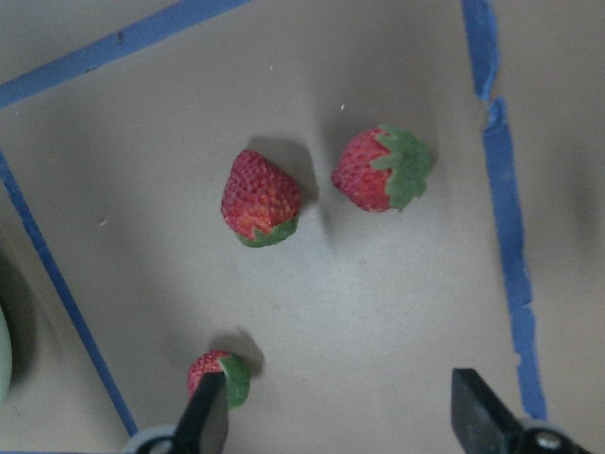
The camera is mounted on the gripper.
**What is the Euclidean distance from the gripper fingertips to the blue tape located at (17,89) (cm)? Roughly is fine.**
20 cm

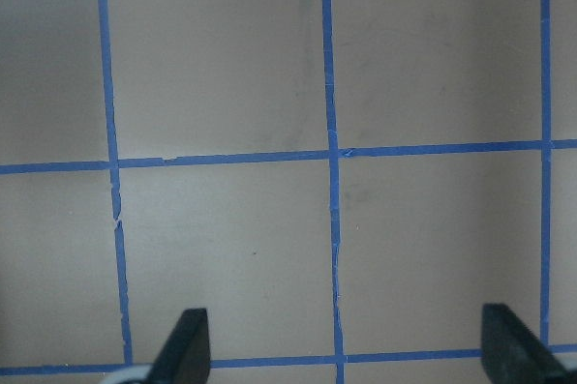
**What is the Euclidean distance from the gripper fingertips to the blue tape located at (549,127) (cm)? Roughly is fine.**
43 cm

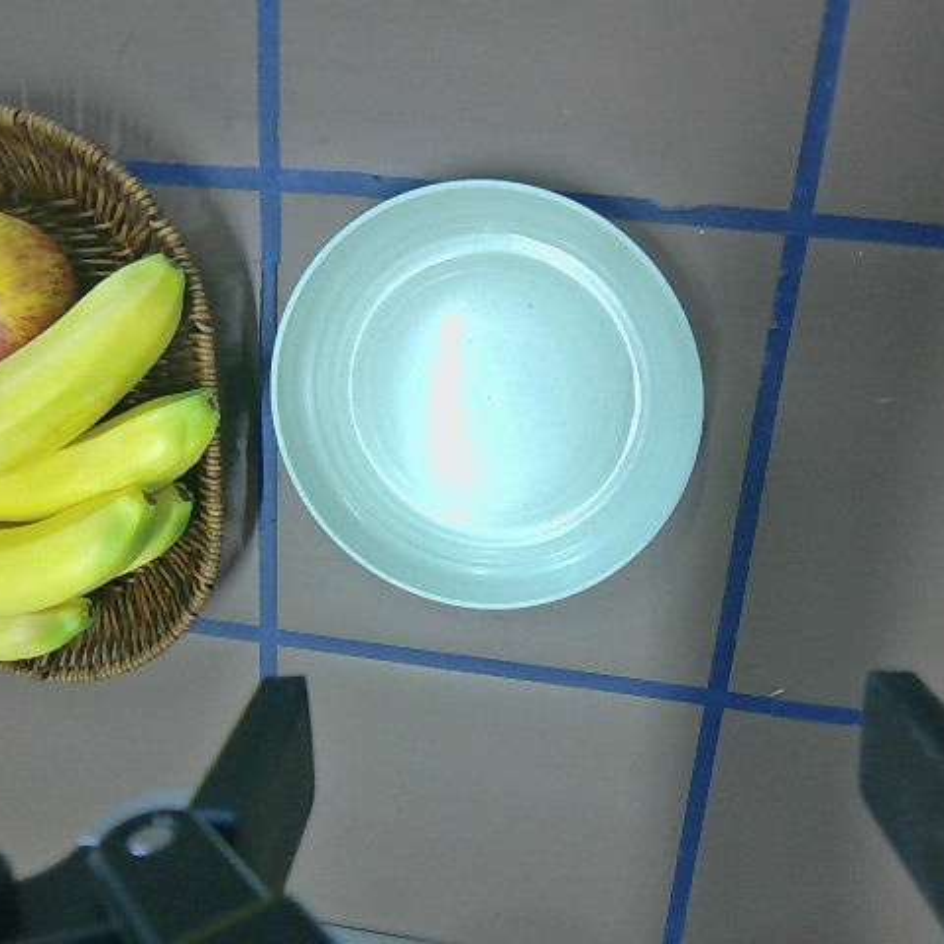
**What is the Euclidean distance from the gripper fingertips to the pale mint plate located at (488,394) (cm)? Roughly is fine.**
28 cm

